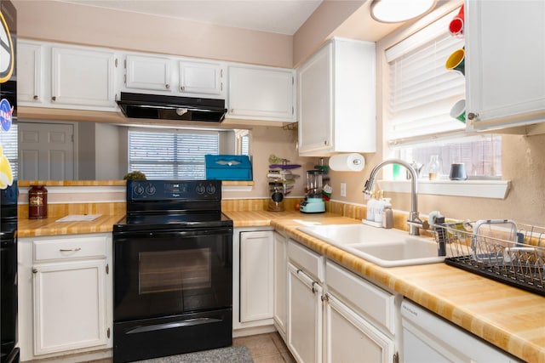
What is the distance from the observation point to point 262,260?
2.25 m

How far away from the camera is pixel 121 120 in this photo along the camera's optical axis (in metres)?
2.53

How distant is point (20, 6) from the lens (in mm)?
2111

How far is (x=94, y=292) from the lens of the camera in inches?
76.1

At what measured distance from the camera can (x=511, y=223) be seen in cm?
109

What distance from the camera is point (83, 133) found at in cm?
247

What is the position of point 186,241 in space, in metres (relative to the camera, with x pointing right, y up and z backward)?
(-0.56, -0.39, -2.04)

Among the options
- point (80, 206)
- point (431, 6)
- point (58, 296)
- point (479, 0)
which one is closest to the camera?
point (479, 0)

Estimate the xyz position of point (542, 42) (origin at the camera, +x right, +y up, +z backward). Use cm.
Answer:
(73, 38, -85)

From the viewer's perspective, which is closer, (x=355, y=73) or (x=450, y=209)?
(x=450, y=209)

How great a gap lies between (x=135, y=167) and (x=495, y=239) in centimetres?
242

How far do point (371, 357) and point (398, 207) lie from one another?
3.25 feet

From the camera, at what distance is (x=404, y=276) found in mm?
1021

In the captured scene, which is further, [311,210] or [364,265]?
[311,210]

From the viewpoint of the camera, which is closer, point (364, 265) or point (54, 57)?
point (364, 265)

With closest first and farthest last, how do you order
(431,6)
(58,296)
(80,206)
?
(431,6), (58,296), (80,206)

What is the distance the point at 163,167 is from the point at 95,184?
51 centimetres

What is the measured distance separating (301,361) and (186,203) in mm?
1377

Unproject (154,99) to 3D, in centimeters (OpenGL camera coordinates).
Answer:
(-80, 55, -213)

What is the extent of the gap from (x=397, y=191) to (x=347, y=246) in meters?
0.70

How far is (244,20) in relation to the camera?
96.3 inches

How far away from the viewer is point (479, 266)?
1.06 metres

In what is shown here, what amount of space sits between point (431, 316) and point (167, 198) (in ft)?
6.57
